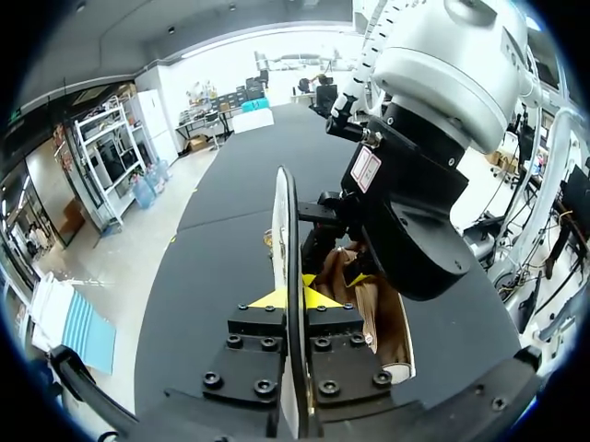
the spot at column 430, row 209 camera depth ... 10.7 cm.
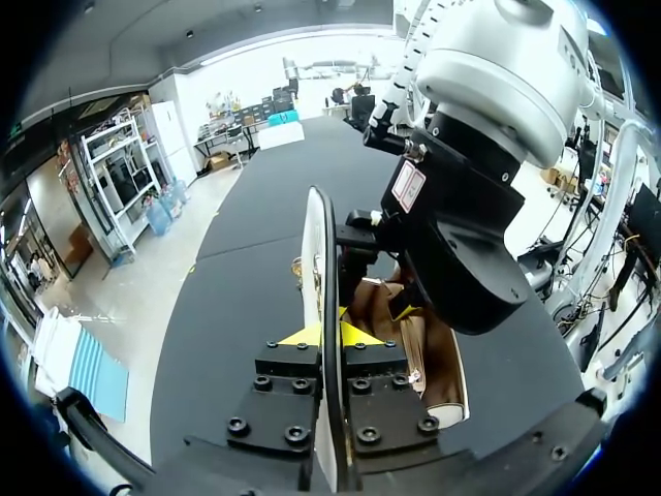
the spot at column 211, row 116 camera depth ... 399.5 cm.
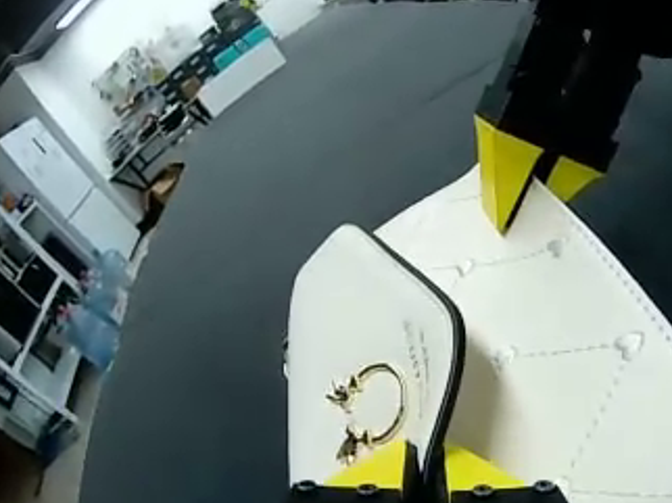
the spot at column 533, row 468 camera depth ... 9.6 cm.
